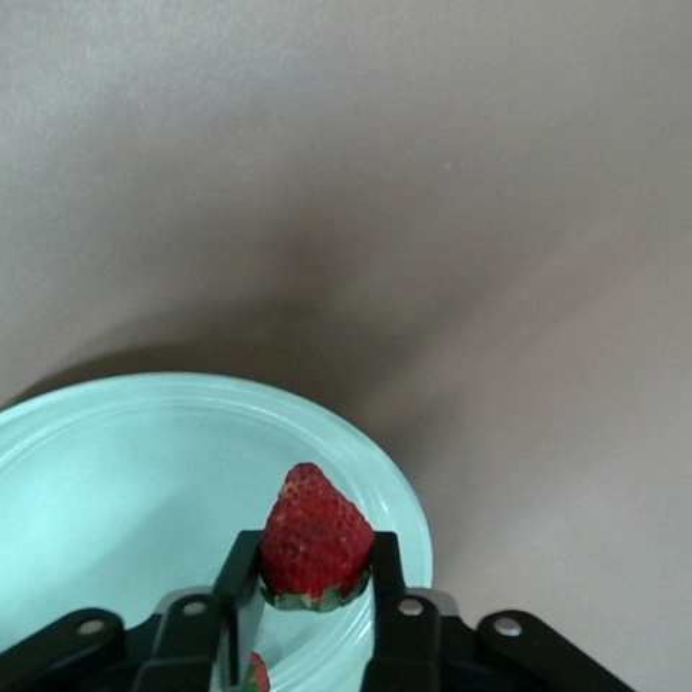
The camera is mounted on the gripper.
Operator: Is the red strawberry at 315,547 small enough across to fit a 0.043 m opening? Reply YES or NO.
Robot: YES
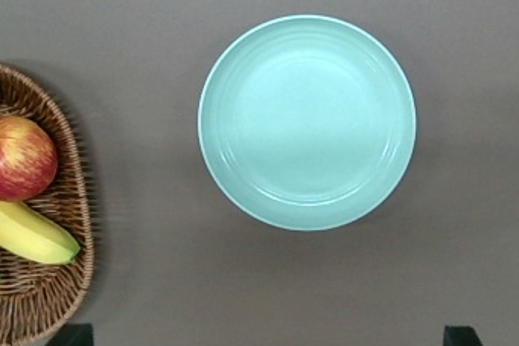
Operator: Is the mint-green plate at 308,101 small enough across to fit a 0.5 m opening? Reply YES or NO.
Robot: YES
